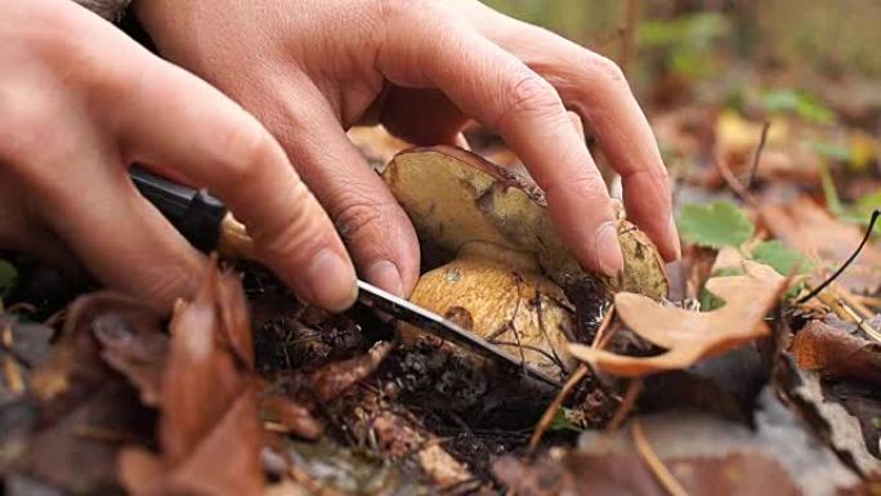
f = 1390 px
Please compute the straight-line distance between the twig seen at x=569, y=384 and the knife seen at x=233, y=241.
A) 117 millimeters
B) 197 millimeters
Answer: A
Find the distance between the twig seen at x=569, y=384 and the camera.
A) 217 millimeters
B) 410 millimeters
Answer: B
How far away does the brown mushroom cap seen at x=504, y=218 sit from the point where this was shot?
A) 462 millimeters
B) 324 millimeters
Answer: A
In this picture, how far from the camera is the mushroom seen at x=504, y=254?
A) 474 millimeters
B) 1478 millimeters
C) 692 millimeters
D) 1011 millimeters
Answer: A
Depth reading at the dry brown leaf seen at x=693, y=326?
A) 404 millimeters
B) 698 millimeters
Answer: A
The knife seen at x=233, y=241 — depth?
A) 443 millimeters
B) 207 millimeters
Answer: A
